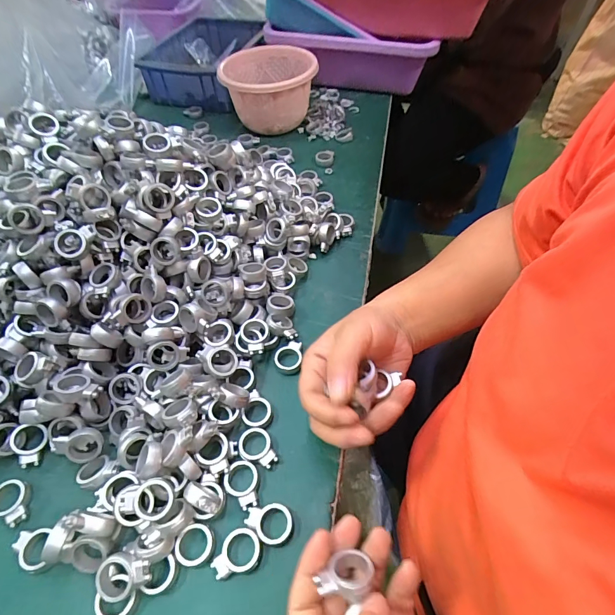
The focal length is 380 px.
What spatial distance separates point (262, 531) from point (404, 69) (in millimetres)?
644

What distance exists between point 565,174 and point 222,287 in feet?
0.906

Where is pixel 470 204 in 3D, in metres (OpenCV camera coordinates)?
(0.503, -0.319, 1.168)

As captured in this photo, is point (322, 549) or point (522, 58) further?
point (522, 58)

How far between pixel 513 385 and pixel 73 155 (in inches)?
16.23

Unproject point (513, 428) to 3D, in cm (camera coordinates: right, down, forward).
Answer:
(11.5, 6.8, 21.0)

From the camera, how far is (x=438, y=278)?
32.4 cm

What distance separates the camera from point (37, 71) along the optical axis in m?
0.607

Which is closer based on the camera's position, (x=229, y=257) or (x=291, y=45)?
(x=229, y=257)

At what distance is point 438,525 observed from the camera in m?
0.277

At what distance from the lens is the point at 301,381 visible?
0.275m

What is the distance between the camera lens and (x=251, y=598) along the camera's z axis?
251mm

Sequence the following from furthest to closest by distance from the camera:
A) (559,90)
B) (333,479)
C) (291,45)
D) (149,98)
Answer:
(559,90) > (149,98) > (291,45) > (333,479)

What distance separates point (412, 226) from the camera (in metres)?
1.168

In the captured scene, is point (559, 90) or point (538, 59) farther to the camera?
point (559, 90)

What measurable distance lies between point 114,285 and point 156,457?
0.527 ft

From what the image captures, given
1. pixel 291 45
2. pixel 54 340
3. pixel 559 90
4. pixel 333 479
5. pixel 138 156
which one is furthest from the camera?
pixel 559 90

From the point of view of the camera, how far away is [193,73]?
0.611m

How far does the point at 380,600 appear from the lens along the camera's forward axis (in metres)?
0.202

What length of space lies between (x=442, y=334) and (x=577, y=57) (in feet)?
5.348

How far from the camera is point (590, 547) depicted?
150 mm

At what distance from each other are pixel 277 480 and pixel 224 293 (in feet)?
0.560

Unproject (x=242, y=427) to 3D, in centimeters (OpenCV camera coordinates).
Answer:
(-5.6, 10.3, 32.3)
